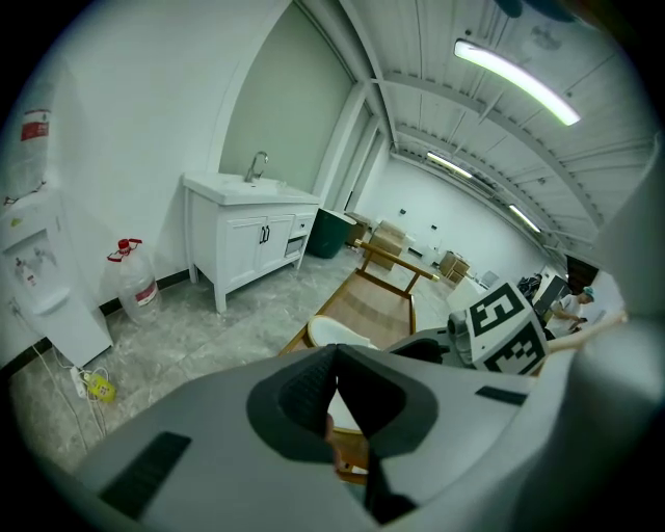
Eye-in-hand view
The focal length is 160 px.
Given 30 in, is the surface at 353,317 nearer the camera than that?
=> yes
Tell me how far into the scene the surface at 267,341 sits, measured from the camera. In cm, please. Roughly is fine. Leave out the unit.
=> 92
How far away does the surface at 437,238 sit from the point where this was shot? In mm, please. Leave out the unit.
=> 4239
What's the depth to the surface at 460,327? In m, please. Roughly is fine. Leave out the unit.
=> 0.14
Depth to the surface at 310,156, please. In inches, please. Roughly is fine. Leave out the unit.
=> 70
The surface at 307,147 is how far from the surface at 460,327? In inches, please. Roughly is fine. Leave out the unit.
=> 85
